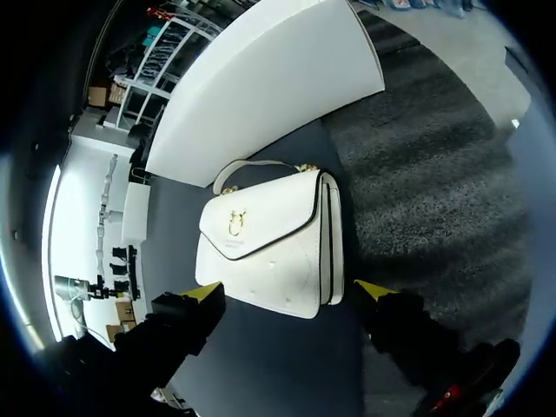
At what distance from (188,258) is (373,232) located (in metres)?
0.40

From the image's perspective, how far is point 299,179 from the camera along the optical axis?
15.7 centimetres

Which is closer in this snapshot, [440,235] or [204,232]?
[440,235]

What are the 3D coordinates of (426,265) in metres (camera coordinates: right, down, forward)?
(0.129, 0.046, 0.131)

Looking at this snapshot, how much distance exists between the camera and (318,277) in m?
0.13

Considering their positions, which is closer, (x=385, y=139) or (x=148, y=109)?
(x=385, y=139)

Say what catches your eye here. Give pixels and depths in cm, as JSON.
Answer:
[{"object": "bag", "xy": [270, 248], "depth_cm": 16.0}]

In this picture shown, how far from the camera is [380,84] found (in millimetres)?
167

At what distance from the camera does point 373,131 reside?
0.18m

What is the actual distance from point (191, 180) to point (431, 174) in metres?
0.38

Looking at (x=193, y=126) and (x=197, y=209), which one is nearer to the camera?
(x=193, y=126)

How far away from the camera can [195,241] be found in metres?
0.37

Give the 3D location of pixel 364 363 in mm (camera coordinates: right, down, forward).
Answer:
(85, 166, 143)

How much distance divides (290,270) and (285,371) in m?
0.19

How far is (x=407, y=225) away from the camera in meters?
0.15

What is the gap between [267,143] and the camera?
268mm

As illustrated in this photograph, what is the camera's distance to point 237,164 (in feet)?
0.97

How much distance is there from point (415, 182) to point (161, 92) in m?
3.14
